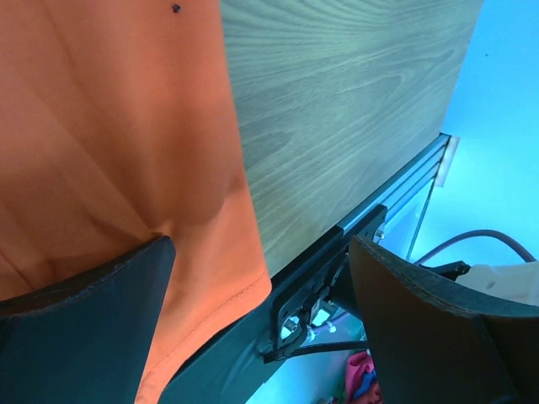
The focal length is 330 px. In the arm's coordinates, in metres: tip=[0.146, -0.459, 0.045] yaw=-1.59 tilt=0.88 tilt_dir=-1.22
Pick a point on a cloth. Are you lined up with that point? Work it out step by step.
Cloth: at (120, 134)
Spot straight below the gripper: (227, 223)
Error right in the picture ≈ -0.038 m
Error up in the picture ≈ 0.058 m
Picture right, in the arm's axes = (cos(yaw), sin(yaw)) = (cos(-1.59), sin(-1.59)) = (-0.019, -1.000)
Picture up, in the arm's axes = (-sin(yaw), cos(yaw)) = (1.000, -0.019)
Move = error right * picture right + error up * picture up = -0.038 * (-0.019, -1.000) + 0.058 * (1.000, -0.019) = (0.059, 0.037) m
New position = tip + move = (0.146, -0.459) + (0.059, 0.037) = (0.205, -0.422) m
Distance to move = sqrt(0.059^2 + 0.037^2) = 0.070 m
Lined up (within 0.02 m)? 0.070 >= 0.02, so no
